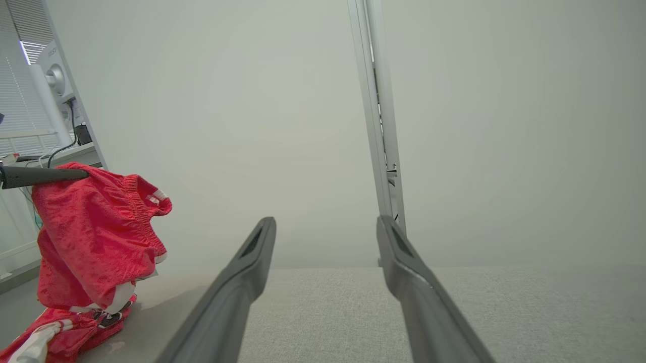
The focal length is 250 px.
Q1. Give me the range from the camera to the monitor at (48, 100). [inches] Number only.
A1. 40.9

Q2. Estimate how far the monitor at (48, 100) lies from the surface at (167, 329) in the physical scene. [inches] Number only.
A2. 53.0

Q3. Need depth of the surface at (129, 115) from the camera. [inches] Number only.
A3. 33.0

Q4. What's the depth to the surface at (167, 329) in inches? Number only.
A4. 15.1

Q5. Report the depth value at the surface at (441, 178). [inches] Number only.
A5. 25.0

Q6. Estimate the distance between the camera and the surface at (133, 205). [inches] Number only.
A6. 13.8

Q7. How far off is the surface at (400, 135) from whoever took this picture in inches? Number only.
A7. 25.0

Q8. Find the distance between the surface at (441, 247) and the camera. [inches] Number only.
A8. 26.9

